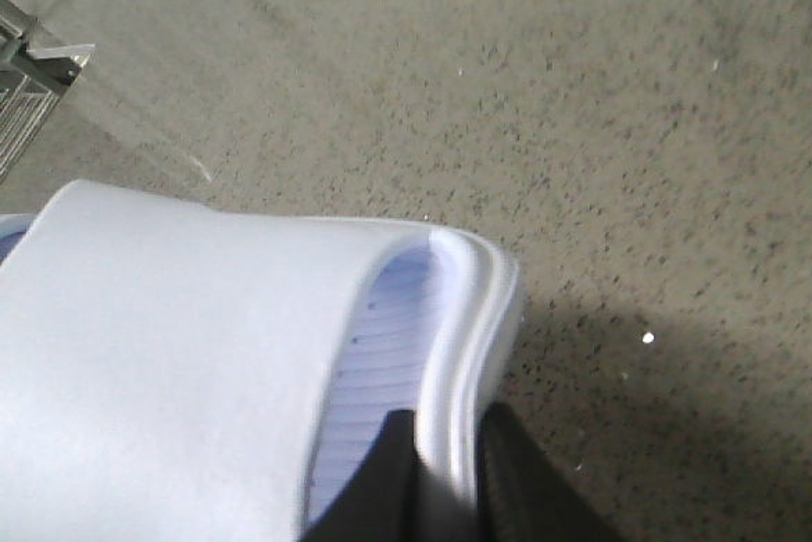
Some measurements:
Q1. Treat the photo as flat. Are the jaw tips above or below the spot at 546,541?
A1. above

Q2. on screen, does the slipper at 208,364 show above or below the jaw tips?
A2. above

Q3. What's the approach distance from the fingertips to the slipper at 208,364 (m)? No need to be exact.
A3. 0.02 m

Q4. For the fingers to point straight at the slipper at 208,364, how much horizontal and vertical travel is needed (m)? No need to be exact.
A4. 0.05 m left, 0.01 m up

